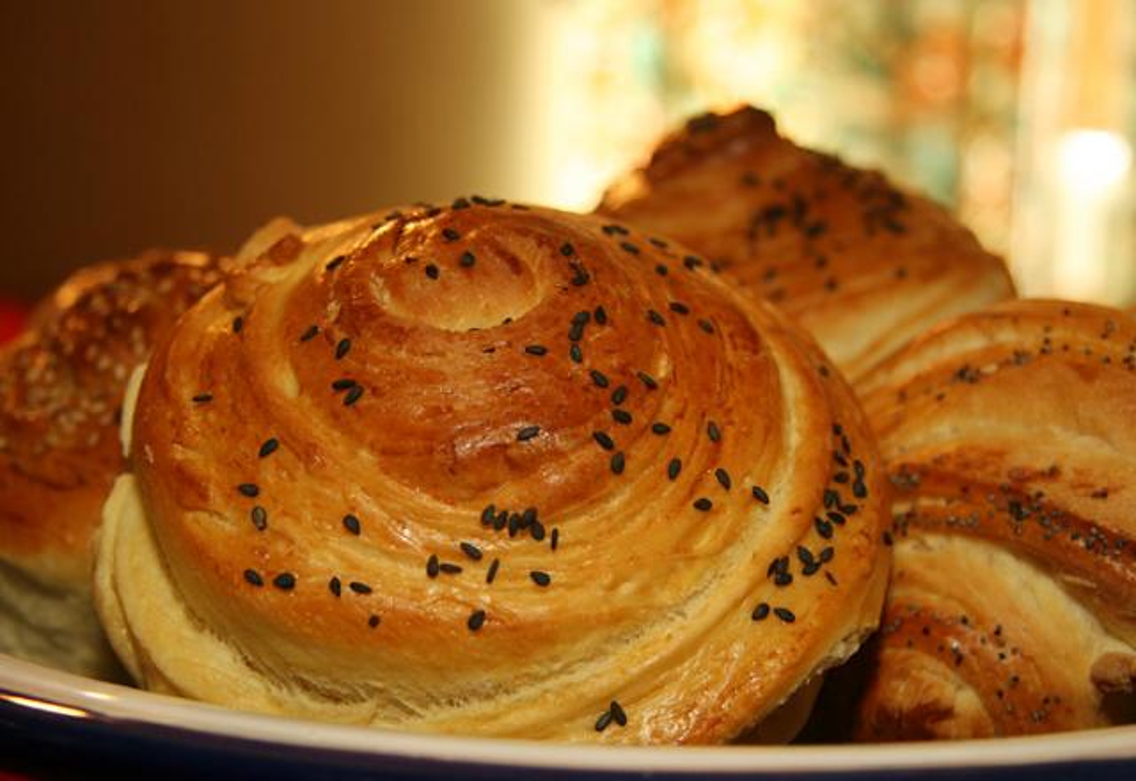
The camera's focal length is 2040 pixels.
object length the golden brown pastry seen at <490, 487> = 0.098 metres
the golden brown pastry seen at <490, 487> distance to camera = 0.258 metres
